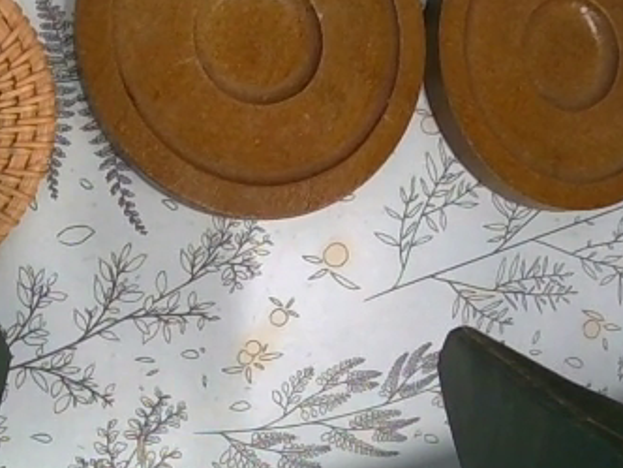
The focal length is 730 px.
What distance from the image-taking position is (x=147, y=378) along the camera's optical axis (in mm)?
217

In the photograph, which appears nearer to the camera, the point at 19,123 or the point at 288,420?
the point at 19,123

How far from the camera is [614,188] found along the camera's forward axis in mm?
266

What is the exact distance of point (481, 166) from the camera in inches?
9.83

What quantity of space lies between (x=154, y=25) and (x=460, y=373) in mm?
131

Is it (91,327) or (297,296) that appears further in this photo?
(297,296)

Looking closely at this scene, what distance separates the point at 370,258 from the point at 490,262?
0.046 m

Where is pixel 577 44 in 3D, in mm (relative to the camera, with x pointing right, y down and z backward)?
(92, -66, -266)

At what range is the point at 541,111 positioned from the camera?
0.258 m

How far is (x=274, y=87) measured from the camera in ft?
0.736

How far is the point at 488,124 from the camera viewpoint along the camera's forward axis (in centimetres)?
24.9

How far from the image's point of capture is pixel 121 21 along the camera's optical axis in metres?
0.204

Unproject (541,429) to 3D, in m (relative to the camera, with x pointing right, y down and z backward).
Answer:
(0.032, 0.028, -0.106)

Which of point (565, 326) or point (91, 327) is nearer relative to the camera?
point (91, 327)

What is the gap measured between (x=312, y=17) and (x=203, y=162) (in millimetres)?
58

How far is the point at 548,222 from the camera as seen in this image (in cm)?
27.1

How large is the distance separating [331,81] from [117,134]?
0.069m

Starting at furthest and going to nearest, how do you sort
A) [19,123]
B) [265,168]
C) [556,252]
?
[556,252], [265,168], [19,123]

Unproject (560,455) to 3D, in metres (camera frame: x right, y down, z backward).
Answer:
(0.033, 0.030, -0.100)

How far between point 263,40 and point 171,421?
120 mm

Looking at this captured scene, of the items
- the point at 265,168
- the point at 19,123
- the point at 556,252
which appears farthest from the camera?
the point at 556,252

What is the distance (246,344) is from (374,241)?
0.179 ft

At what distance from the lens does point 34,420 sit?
20.4cm
